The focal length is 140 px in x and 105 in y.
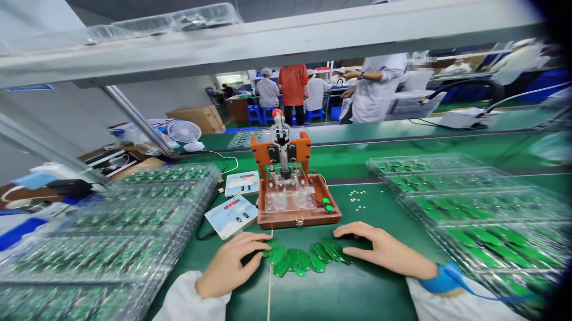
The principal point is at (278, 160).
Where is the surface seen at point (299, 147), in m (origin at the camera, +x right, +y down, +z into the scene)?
(0.044, -0.036, 0.288)

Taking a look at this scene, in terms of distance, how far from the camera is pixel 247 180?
0.500 metres

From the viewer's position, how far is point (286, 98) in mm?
2661

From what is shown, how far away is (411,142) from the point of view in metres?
1.196

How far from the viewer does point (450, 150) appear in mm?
1010

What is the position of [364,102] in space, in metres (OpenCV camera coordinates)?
(0.815, -0.724, 1.320)

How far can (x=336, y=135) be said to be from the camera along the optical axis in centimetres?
192.6

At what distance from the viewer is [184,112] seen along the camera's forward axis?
1.778 m

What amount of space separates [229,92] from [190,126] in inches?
315.83

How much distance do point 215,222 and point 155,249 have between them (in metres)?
0.124

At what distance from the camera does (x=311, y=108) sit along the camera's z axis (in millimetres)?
3171

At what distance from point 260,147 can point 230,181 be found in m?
0.289

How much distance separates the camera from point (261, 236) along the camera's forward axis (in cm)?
31.6

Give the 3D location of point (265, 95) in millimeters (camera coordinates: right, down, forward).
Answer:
(-272, -1958, 3152)

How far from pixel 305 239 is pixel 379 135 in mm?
1500

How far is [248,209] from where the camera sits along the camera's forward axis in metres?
0.397

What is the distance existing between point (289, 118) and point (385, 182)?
10.736 ft

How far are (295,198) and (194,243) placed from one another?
29.6 centimetres
